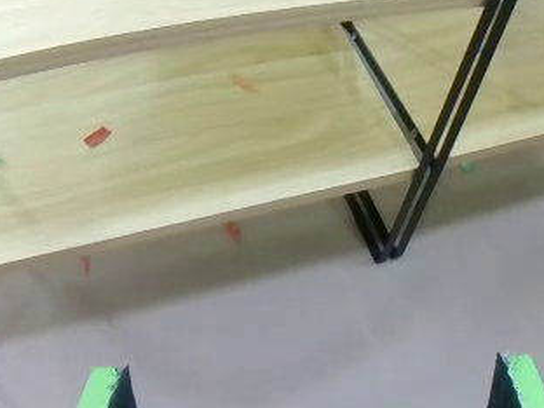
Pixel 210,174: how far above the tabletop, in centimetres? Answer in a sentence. Pixel 210,174 is 15.7 cm above the tabletop.
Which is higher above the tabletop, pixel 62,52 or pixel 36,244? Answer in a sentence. The one that's higher is pixel 62,52.
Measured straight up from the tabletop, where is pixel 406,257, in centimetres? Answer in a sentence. Measured up from the tabletop, pixel 406,257 is at 0.0 cm.
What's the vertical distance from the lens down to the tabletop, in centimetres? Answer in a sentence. The lens's height over the tabletop is 55.1 cm.
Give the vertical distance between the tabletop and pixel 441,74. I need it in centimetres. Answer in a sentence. Pixel 441,74 is 15.6 cm above the tabletop.
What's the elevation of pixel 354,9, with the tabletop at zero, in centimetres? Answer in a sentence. Pixel 354,9 is 33.1 cm above the tabletop.
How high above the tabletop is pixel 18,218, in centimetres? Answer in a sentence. Relative to the tabletop, the height of pixel 18,218 is 15.9 cm.
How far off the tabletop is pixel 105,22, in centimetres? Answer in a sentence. Relative to the tabletop, the height of pixel 105,22 is 33.8 cm.
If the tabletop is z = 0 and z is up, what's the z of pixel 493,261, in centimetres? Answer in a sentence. Relative to the tabletop, the height of pixel 493,261 is 0.0 cm.
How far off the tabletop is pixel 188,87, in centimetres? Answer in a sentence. Pixel 188,87 is 15.6 cm above the tabletop.
